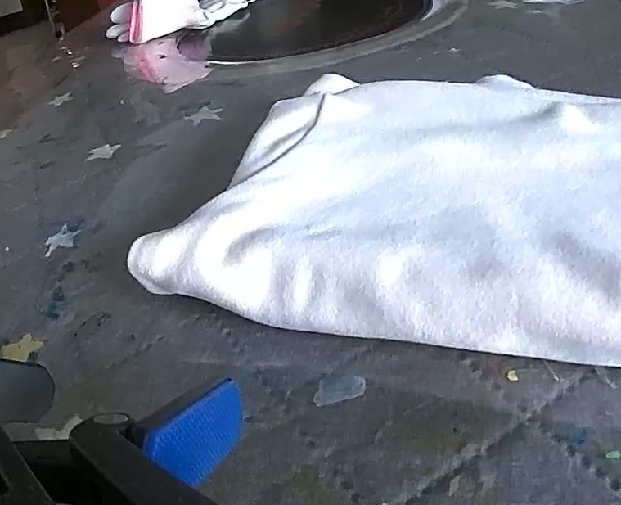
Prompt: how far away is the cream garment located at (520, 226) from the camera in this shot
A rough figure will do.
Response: 8 in

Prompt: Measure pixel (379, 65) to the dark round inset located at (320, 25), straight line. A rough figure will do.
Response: 5 in

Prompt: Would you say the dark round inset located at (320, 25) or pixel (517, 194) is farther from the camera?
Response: The dark round inset located at (320, 25)

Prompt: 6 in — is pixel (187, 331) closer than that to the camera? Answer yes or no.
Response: No

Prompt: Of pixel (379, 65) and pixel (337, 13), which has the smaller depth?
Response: Pixel (379, 65)

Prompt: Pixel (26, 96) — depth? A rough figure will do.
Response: 20 in

